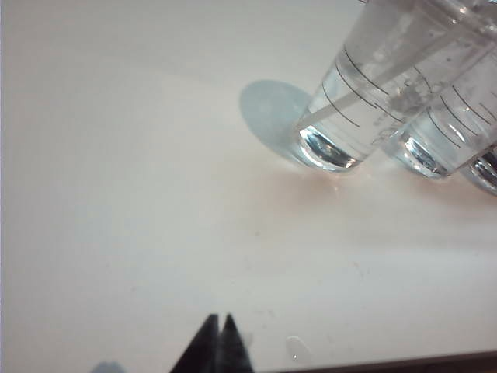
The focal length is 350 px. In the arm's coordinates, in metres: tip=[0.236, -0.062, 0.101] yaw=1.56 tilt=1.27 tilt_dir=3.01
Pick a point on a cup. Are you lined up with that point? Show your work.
Cup: pixel (365, 101)
Spot straight below the gripper: below the picture
Offset right in the picture ≈ 0.092 m
Offset up in the picture ≈ 0.174 m
Picture right, in the arm's axes = (cos(yaw), sin(yaw)) = (cos(1.56), sin(1.56)) = (0.011, 1.000)
Picture up, in the arm's axes = (-sin(yaw), cos(yaw)) = (-1.000, 0.011)
Move = offset right · picture right + offset up · picture up = 0.092 · (0.011, 1.000) + 0.174 · (-1.000, 0.011) = (-0.173, 0.094) m
Target = tip + move = (0.236, -0.062) + (-0.173, 0.094) = (0.063, 0.032) m
Distance to move = √((-0.173)² + 0.094²) = 0.197 m
Lined up (within 0.02 m)? 0.197 ≥ 0.02, so no
